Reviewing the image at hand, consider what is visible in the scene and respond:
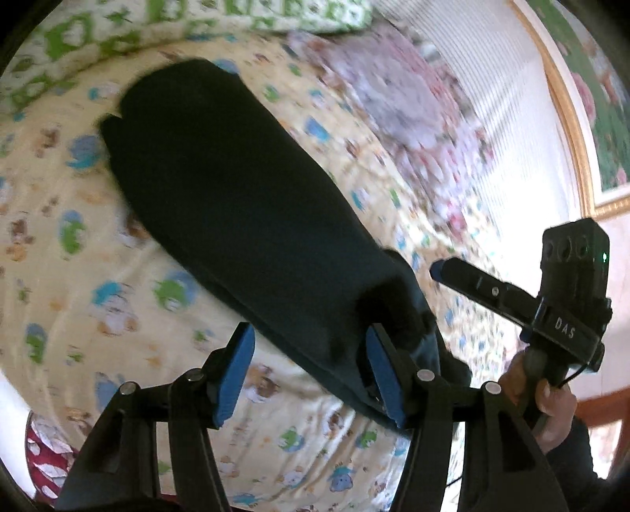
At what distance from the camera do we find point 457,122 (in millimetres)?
335

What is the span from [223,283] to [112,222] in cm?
8.5

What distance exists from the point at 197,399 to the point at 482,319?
1.885 ft

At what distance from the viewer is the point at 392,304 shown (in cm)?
21.1

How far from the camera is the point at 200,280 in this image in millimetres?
144

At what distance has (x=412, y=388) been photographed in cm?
6.8

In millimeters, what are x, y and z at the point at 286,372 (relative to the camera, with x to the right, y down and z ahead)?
(-18, 83, 174)

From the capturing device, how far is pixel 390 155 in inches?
12.42

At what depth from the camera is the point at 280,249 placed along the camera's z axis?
0.164 meters

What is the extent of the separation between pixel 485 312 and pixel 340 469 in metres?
0.489

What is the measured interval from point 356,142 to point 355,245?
0.163 m

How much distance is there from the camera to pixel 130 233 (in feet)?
0.397

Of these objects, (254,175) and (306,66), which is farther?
(306,66)

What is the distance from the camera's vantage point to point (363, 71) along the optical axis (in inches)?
10.81

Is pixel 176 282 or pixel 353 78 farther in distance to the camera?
pixel 353 78

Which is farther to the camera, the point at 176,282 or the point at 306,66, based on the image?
the point at 306,66

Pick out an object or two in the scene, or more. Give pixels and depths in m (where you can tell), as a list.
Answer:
- black pants [243, 205]: 0.151 m
- yellow cartoon-print bedsheet [90, 276]

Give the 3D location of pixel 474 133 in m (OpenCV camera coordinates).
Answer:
(0.372, -0.296, 0.394)
